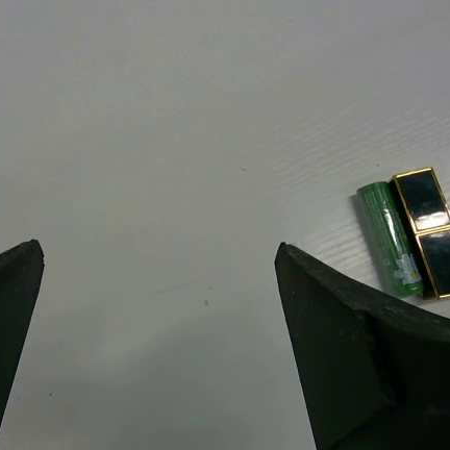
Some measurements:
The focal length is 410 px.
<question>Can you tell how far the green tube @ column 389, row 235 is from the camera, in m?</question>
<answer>The green tube @ column 389, row 235 sits about 0.239 m away.</answer>
